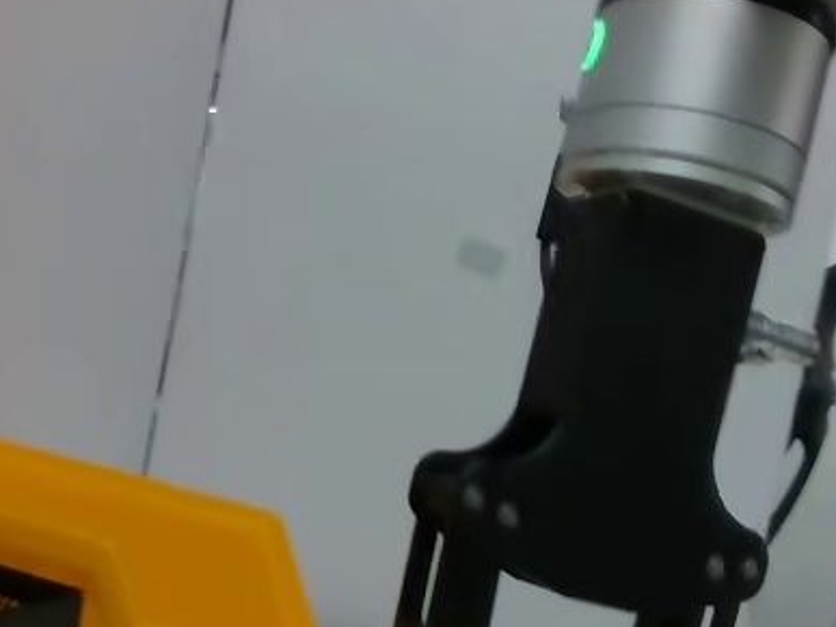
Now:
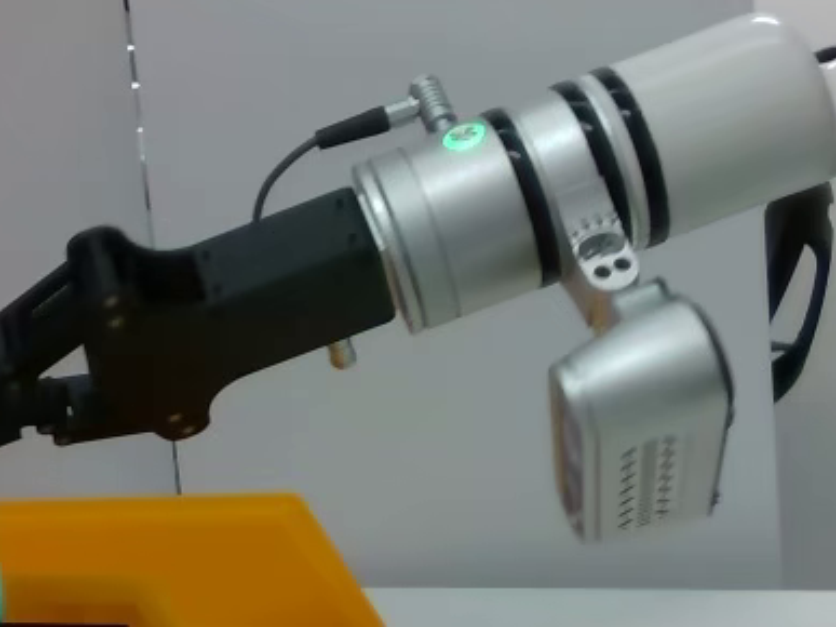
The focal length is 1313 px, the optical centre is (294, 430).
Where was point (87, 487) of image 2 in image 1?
[57, 450]
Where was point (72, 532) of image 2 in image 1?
[39, 486]
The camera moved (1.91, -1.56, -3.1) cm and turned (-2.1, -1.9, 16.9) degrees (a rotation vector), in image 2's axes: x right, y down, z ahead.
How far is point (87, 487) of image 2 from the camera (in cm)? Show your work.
In image 1: (57, 450)
Lens distortion: small
Corrected for the turn = (57, 450) rotated by (2.1, 1.9, -16.9) degrees = (110, 464)
Disparity in x = 110 - 87 = 23 px
Pixels from centre = 110 - 294 = -184 px
Depth = (focal length * move right - pixels from centre * move ahead) / disparity = (1313 * 1.91 - (-184) * (-3.1)) / 23 = (2507.83 - 570.4) / 23 = 1937.43 / 23 = 84.2 cm
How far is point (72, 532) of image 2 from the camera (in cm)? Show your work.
In image 1: (39, 486)
Lens distortion: small
Corrected for the turn = (39, 486) rotated by (2.1, 1.9, -16.9) degrees = (104, 503)
Disparity in x = 104 - 72 = 32 px
Pixels from centre = 104 - 294 = -190 px
Depth = (focal length * move right - pixels from centre * move ahead) / disparity = (1313 * 1.91 - (-190) * (-3.1)) / 32 = (2507.83 - 589) / 32 = 1918.83 / 32 = 60.0 cm
